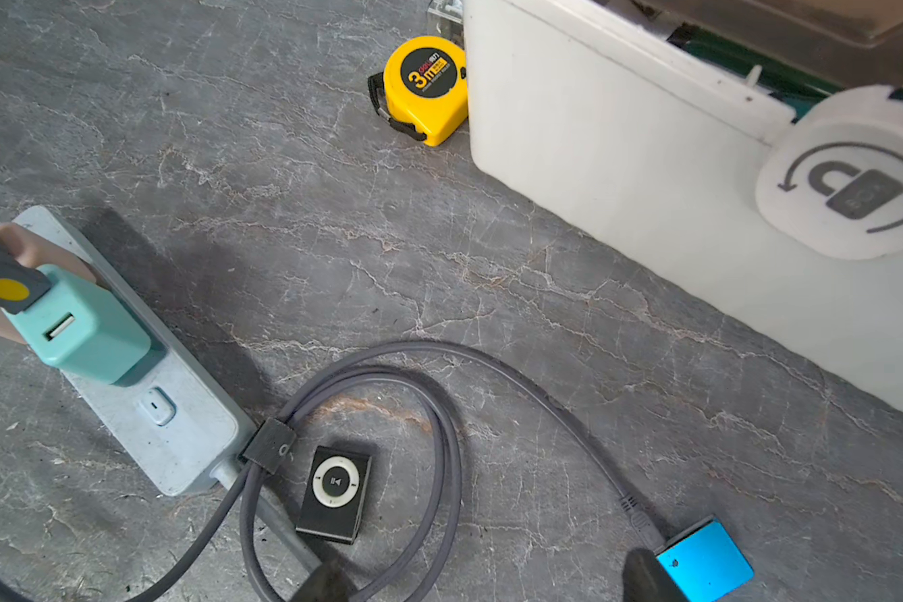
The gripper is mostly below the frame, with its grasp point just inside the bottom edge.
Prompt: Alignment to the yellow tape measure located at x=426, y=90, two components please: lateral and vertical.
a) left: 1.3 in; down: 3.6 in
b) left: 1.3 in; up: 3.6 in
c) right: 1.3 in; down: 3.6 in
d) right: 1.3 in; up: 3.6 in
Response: b)

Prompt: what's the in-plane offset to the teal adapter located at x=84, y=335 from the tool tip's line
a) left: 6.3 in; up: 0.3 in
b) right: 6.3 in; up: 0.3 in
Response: a)

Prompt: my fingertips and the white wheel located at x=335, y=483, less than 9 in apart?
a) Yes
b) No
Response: a)

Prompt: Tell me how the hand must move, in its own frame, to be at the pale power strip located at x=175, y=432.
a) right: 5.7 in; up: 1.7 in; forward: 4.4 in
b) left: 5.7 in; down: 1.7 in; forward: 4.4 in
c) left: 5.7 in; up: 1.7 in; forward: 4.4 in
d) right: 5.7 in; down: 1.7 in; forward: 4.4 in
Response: b)

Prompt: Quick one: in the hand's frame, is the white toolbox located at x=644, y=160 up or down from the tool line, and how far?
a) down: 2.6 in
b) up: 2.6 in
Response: b)

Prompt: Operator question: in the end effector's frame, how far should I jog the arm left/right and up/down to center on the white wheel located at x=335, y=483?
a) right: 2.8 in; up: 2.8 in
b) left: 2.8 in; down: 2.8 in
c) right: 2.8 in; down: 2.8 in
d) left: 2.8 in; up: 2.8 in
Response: b)

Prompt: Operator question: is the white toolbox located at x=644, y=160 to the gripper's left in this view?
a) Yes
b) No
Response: b)

